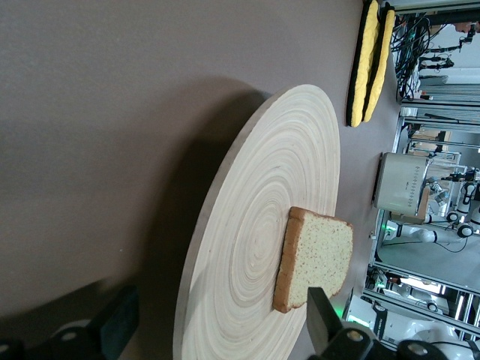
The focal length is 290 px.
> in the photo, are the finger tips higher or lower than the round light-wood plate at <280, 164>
lower
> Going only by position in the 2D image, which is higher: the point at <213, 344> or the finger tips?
the finger tips
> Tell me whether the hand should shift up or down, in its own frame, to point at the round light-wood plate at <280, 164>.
up
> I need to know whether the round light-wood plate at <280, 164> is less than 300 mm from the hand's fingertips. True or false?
true
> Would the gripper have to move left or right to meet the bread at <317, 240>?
right
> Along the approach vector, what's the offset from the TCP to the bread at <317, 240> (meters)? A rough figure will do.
0.18
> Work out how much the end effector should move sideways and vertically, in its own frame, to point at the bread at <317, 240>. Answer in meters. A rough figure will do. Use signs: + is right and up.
(0.10, -0.02)
